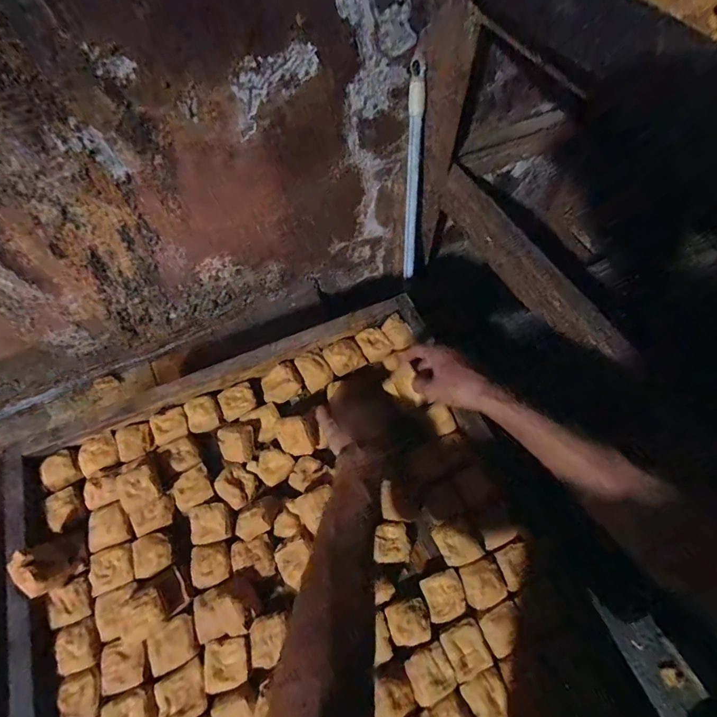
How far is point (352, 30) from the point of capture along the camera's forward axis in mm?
597

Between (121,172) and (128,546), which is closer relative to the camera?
(128,546)

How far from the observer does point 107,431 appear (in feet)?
1.88

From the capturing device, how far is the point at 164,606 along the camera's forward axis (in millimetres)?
464

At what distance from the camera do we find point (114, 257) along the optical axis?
0.70 meters

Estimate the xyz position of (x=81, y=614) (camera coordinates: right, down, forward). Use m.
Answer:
(-0.318, 0.293, 0.474)

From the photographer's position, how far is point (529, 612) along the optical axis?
54.5 centimetres

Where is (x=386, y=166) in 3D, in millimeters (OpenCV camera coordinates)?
(55, -380, 819)

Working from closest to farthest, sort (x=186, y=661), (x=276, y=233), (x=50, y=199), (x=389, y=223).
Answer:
(x=186, y=661)
(x=50, y=199)
(x=276, y=233)
(x=389, y=223)

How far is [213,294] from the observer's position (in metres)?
0.88

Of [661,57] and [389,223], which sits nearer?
[661,57]

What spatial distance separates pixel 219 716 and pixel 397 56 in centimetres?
90.7

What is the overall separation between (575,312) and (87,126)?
74.3 centimetres

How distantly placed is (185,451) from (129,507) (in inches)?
3.60

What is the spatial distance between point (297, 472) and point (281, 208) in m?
0.50

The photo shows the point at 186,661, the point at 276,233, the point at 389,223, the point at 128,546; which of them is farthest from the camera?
the point at 389,223

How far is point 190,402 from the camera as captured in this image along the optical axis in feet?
1.93

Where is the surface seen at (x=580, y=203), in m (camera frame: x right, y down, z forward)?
(0.553, -0.387, 1.035)

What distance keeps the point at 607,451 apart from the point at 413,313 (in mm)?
339

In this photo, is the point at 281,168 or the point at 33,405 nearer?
the point at 281,168

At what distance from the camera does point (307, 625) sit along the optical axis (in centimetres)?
28.4

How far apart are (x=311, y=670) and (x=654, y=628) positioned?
0.46 metres

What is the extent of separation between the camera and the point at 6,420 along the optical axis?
0.87m
